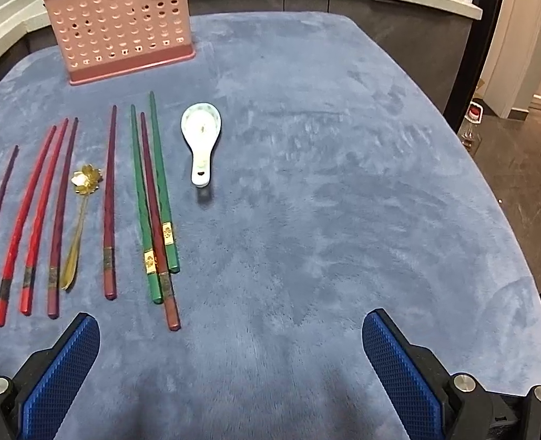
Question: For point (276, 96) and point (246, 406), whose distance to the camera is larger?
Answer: point (276, 96)

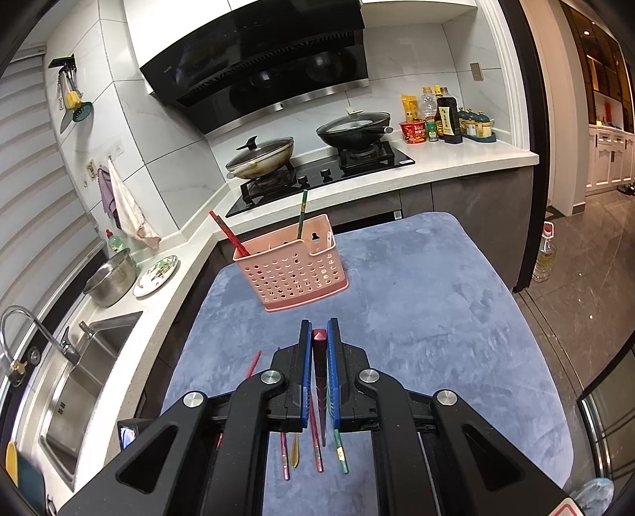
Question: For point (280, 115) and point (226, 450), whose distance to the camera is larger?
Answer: point (280, 115)

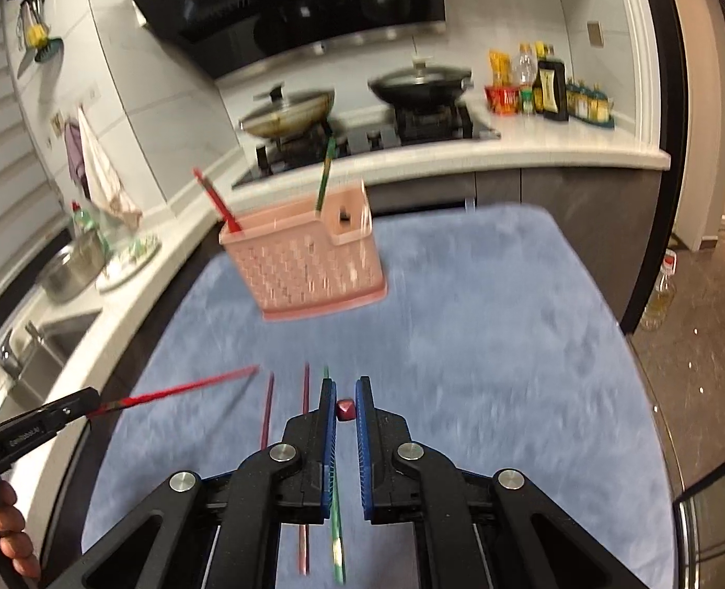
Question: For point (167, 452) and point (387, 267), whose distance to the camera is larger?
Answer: point (387, 267)

